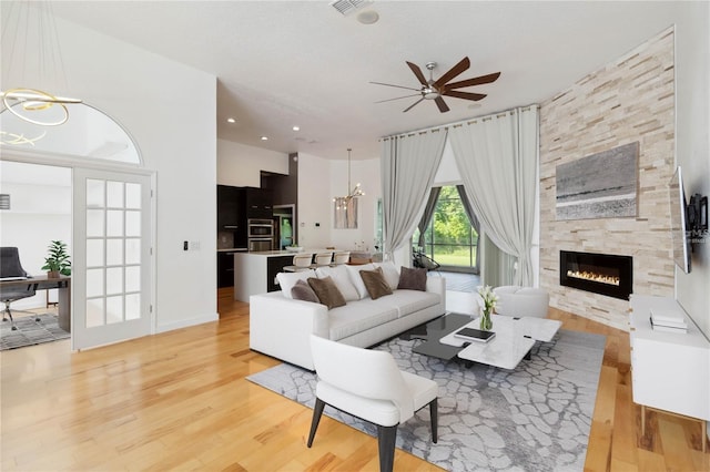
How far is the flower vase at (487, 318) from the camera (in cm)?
362.3
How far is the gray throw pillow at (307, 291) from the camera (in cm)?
366.2
